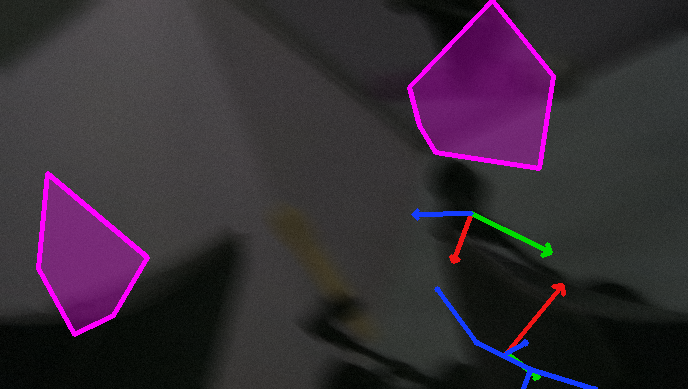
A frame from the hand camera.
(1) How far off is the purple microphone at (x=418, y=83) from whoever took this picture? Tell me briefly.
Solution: Depth: 0.421 metres.
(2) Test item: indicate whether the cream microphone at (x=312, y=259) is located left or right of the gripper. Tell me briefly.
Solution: Should be left.
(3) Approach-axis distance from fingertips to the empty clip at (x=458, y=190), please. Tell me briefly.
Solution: 0.152 metres ahead.
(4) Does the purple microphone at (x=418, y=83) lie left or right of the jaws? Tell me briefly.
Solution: Right, judging by the image.
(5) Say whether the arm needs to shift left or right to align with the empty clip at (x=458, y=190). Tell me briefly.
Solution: My answer: right.
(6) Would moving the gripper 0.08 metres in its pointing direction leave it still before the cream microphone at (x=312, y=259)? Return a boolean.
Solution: True
